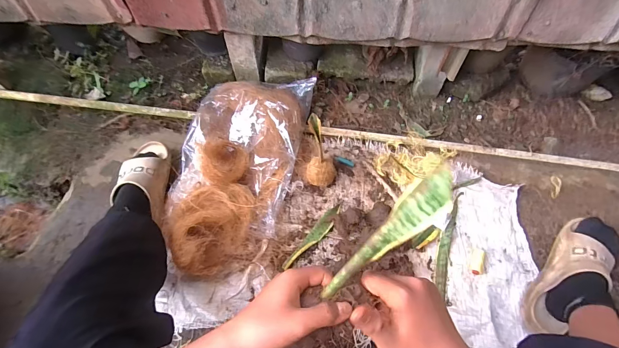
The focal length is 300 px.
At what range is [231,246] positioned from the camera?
714 mm

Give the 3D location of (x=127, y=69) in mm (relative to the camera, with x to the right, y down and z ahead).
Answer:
(-608, -347, 1013)

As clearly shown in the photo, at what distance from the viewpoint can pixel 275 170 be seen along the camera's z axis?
2.439 feet

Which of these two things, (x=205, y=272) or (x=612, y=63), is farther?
(x=612, y=63)

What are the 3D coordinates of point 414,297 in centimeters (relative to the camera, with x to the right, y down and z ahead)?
(10.6, 12.4, 30.6)

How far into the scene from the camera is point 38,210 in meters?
0.941

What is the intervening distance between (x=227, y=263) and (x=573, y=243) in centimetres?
76.1

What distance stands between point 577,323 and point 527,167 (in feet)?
1.351

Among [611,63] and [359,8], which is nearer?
[359,8]

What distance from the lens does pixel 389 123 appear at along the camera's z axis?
894 millimetres

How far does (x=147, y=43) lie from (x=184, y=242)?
810mm

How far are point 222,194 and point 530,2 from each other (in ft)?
2.409

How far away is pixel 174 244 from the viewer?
0.617m

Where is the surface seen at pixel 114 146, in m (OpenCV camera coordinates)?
(-0.549, -0.076, 0.854)

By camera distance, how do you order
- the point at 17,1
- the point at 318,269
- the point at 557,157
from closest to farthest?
the point at 318,269 → the point at 17,1 → the point at 557,157

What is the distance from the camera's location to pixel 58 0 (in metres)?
0.694

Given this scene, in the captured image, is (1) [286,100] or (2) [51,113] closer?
(1) [286,100]

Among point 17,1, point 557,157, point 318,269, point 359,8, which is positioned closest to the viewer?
point 318,269

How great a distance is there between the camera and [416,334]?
0.298 meters

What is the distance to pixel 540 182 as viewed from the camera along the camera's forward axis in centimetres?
80.8

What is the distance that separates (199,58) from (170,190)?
20.18 inches

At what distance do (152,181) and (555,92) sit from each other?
3.678 ft

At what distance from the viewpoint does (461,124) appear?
890 mm
